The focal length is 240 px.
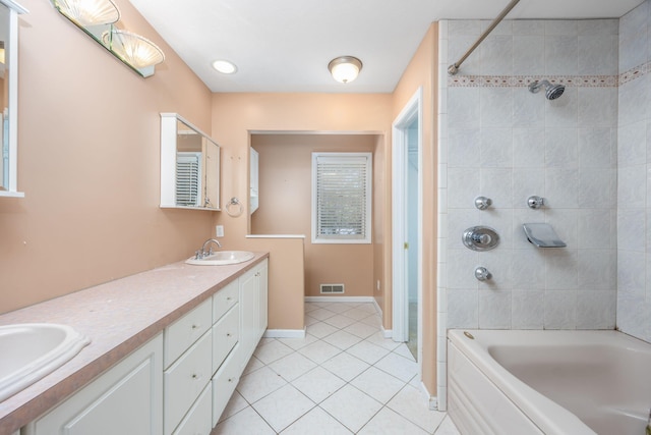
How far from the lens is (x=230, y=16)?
147cm

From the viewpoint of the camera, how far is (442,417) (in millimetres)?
1438

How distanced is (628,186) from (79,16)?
2.98 metres

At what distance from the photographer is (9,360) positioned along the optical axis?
27.2 inches

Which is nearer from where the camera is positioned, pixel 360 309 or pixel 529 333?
pixel 529 333

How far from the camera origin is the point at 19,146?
88 cm

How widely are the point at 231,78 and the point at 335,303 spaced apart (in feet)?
9.40

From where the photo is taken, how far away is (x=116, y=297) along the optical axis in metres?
1.03

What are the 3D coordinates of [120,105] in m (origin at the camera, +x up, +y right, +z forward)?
(0.62, -1.13, 1.31)

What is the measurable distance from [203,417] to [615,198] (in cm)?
258

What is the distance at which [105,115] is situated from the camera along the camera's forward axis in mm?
1223

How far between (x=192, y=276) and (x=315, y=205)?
218cm

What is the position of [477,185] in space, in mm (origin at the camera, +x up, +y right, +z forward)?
(194, 938, 1469)

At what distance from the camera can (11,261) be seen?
0.87 meters

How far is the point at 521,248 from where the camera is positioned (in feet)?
4.79

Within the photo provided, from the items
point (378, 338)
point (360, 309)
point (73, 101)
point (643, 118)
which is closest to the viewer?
point (73, 101)

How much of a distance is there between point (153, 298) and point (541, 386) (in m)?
2.05

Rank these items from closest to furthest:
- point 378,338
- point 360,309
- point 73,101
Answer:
point 73,101 < point 378,338 < point 360,309

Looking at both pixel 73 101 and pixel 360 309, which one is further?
pixel 360 309

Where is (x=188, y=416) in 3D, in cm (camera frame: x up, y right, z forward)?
(-83, -57, 100)

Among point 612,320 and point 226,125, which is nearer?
point 612,320

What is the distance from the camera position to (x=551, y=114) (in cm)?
146

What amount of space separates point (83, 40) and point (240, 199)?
4.65ft
